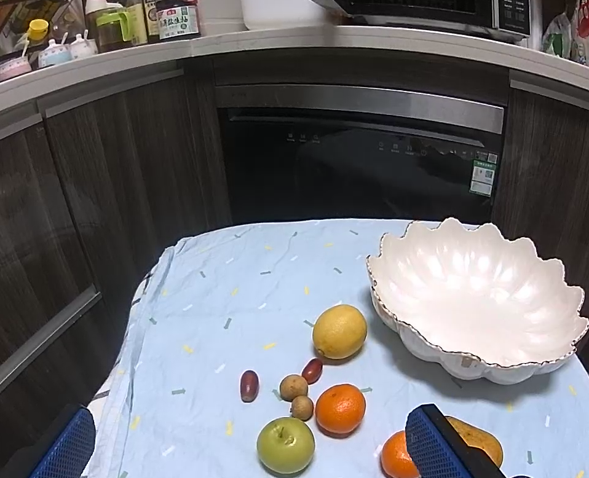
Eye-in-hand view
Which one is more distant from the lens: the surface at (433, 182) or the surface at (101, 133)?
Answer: The surface at (433, 182)
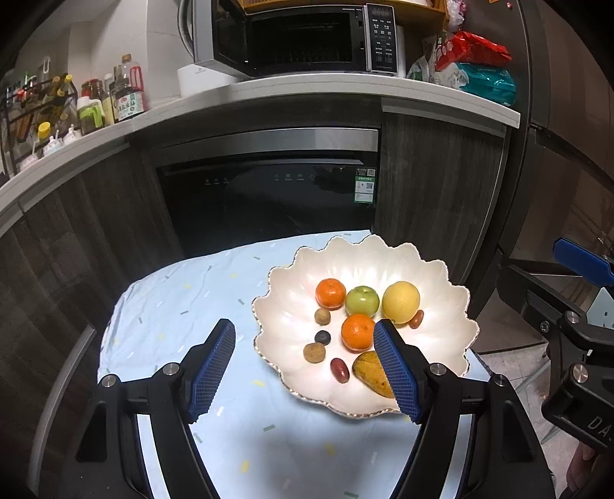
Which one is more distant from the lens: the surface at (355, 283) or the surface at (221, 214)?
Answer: The surface at (221, 214)
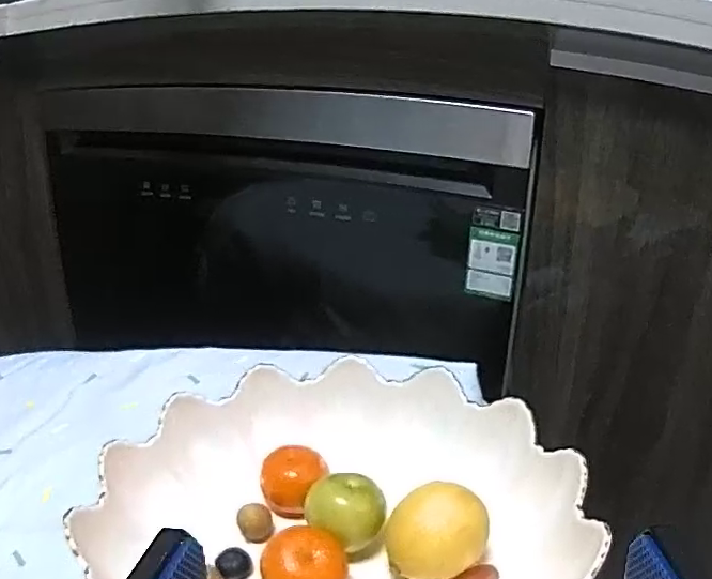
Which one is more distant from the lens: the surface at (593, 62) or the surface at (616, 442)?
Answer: The surface at (616, 442)
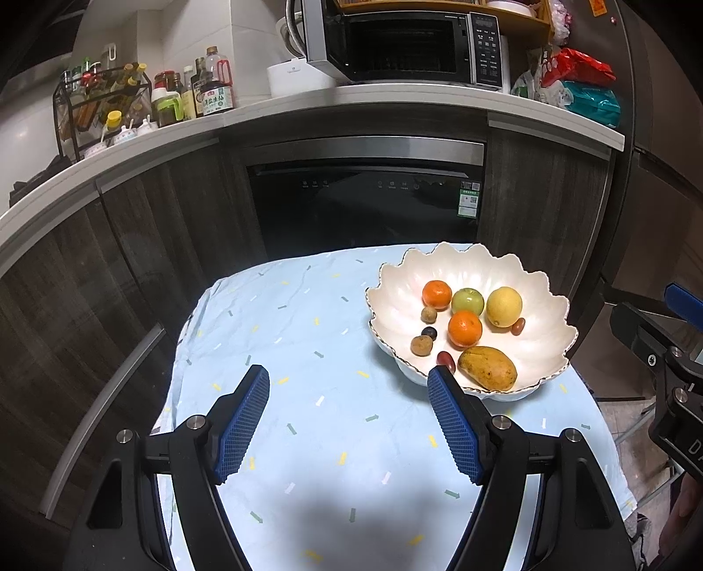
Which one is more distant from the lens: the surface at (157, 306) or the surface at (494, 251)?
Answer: The surface at (494, 251)
